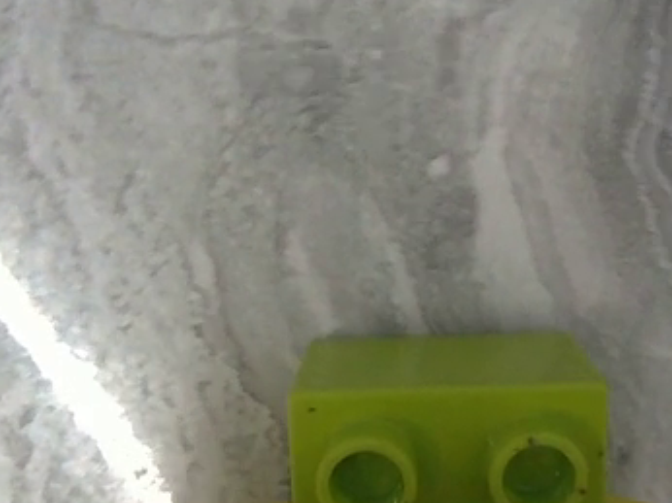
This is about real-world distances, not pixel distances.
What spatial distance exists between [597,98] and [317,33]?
3.4 cm

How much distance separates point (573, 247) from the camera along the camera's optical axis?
0.09 meters

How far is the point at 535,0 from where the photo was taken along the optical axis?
86 mm

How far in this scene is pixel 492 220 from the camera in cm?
9.0

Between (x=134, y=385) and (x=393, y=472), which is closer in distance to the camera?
(x=393, y=472)

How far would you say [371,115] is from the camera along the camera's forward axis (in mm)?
89

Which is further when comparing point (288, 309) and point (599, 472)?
point (288, 309)

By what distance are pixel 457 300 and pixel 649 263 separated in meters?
0.02

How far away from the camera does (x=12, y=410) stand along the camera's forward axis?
0.10m

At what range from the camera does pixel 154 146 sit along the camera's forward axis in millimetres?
90

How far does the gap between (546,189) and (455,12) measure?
0.076 ft

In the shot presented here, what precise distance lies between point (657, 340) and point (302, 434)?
0.05 m

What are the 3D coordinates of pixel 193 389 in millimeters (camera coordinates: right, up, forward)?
(-17, -17, 95)

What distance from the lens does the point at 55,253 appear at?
9.3 cm

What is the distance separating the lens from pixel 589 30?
0.09 metres

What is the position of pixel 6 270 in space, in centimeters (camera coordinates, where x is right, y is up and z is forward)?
(-3.8, -0.2, 9.3)

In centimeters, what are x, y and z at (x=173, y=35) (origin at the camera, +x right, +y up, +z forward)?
(-1.8, 2.4, 8.8)

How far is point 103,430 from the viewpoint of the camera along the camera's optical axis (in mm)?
96

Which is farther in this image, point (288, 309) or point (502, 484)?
point (288, 309)

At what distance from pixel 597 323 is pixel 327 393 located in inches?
1.49

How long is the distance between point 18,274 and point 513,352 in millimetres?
58
